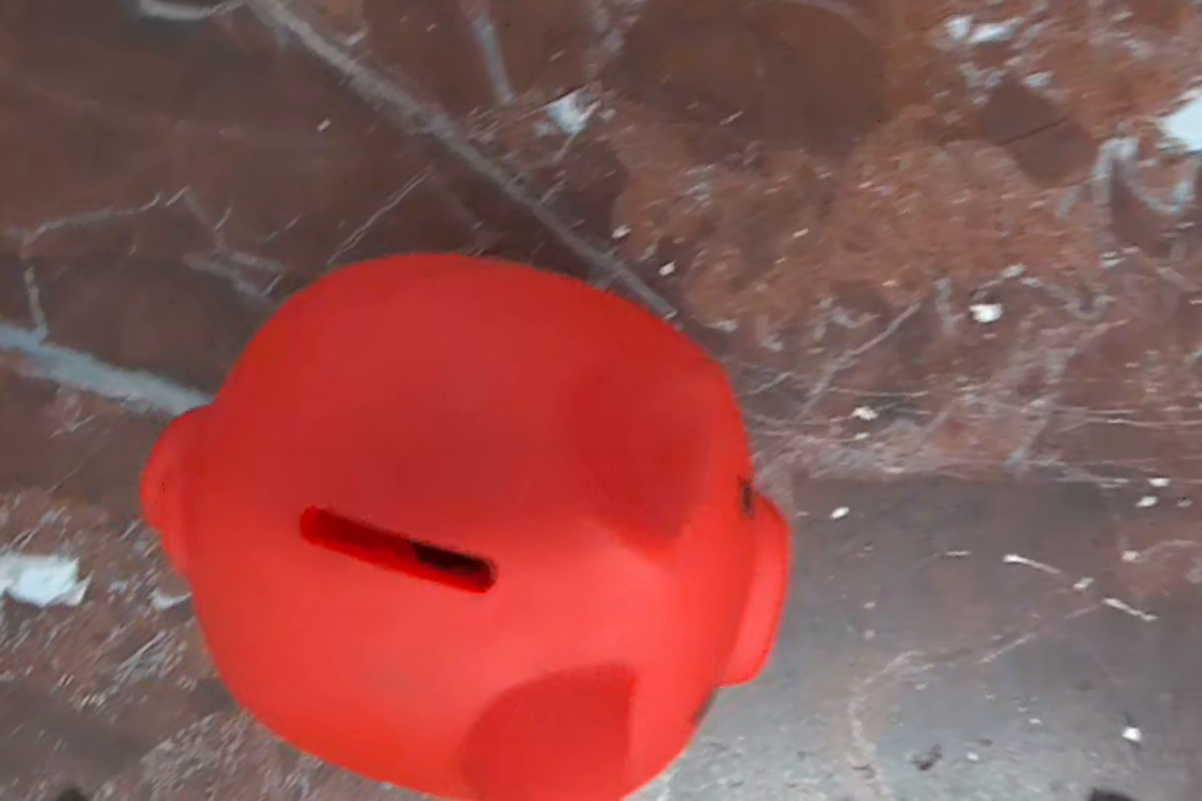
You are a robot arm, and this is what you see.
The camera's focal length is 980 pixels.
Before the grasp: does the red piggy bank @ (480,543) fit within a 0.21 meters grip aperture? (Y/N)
Y
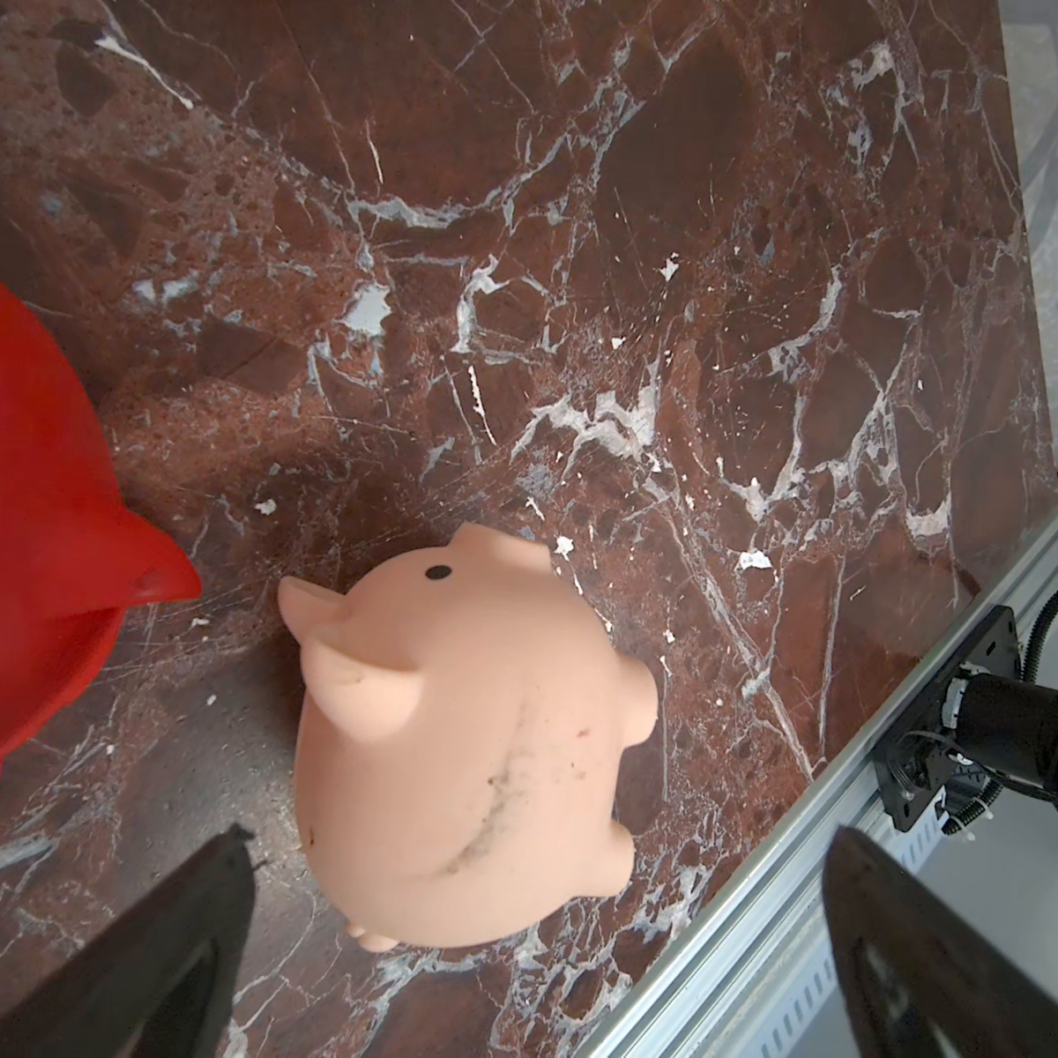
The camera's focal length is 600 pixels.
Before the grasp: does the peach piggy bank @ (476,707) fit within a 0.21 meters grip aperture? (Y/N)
Y
